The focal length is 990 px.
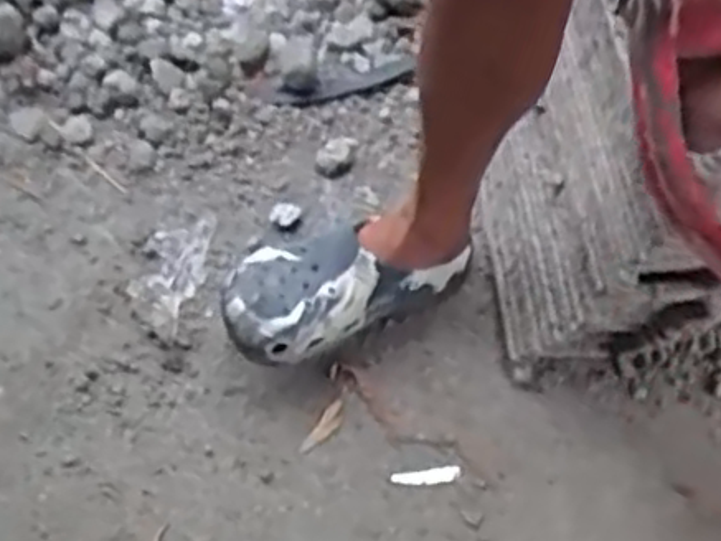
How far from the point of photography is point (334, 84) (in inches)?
47.04

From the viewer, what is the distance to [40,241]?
3.372 feet

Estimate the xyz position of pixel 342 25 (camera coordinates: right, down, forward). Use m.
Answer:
(-0.024, -0.302, 1.249)

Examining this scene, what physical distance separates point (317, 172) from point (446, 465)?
0.380m

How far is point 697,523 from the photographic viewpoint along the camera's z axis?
0.839m

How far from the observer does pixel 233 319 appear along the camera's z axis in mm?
852

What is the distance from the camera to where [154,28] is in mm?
1224

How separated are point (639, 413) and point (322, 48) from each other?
0.595 meters

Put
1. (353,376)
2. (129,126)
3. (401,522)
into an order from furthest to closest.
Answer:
(129,126) > (353,376) > (401,522)

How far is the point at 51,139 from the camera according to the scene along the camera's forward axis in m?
1.119

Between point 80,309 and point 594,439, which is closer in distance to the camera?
point 594,439

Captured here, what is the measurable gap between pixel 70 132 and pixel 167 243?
0.209 metres

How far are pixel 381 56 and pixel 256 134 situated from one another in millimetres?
194

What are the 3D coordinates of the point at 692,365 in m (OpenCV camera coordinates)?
(0.305, 0.089, 0.925)

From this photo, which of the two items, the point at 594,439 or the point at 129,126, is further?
the point at 129,126

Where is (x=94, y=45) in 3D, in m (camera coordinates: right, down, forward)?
(-0.325, -0.273, 1.209)

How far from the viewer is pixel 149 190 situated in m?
1.081

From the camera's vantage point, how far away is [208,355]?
0.940 meters

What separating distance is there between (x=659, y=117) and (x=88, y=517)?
27.53 inches

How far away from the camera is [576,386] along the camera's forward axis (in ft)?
3.011

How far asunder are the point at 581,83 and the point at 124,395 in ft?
1.676

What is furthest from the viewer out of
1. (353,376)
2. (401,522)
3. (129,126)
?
(129,126)

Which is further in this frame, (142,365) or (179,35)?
(179,35)
